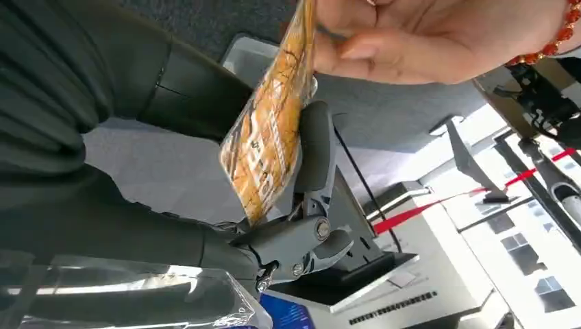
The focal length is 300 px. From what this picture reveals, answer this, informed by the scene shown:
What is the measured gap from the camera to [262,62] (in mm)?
1308

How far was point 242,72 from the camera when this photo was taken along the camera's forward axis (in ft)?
4.148

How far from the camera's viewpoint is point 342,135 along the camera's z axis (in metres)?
2.524
